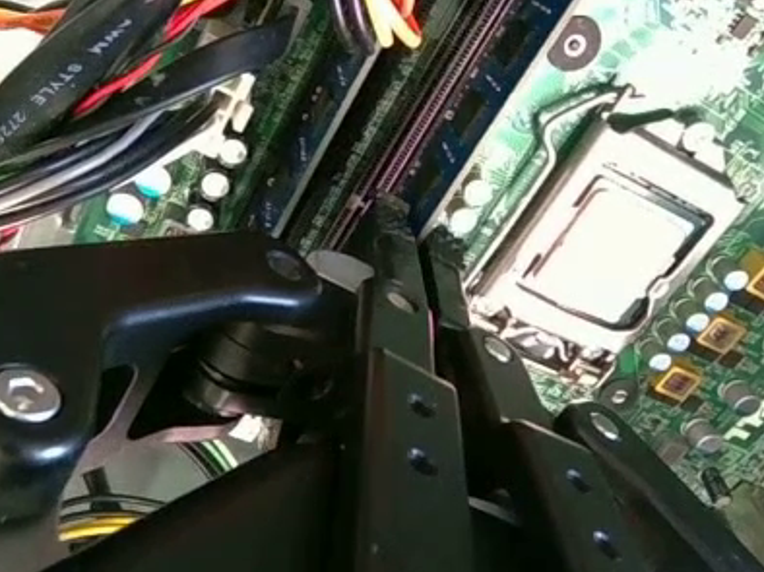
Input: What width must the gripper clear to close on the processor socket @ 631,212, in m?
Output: Somewhere near 0.055 metres.
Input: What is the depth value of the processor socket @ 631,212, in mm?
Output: Depth: 183 millimetres.
